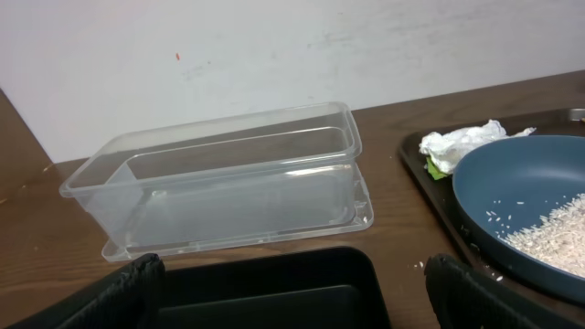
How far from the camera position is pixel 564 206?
0.29 m

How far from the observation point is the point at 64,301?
0.214ft

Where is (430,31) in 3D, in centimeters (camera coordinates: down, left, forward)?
(-24.4, -24.9, 53.9)

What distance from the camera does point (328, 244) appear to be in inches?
12.42

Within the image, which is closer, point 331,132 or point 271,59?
point 331,132

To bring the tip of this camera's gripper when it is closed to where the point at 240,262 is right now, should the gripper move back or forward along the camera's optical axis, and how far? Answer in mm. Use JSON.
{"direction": "forward", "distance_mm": 165}

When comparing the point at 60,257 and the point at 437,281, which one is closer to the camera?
the point at 437,281

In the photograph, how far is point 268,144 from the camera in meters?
0.41

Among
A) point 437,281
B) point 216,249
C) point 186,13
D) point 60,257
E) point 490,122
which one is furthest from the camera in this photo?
point 186,13

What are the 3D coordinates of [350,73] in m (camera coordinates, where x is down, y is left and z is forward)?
(-0.176, -0.107, 0.571)

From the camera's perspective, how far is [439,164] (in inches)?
14.60

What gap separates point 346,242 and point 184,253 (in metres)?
0.18

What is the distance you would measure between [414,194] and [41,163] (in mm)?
731

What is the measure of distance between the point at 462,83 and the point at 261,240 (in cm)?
51.9

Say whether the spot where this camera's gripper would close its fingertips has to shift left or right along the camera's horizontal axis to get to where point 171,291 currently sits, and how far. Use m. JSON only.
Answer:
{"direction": "left", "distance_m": 0.114}

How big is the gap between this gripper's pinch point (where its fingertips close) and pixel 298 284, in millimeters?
189

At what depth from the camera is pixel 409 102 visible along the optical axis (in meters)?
0.59

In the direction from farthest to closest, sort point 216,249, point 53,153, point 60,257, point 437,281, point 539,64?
point 53,153, point 539,64, point 60,257, point 216,249, point 437,281

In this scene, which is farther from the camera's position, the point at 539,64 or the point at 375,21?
the point at 539,64

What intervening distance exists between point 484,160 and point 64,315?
0.37 metres

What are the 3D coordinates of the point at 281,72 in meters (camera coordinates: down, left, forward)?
(-0.175, 0.024, 0.564)

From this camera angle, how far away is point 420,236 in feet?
1.00

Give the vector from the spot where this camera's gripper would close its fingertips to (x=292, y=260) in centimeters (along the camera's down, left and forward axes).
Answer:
(4.9, 0.1, 16.2)

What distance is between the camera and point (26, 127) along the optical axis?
1.957ft

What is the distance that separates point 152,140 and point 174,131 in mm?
32

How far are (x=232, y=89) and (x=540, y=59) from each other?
0.60 m

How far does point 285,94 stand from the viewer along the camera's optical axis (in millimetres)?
586
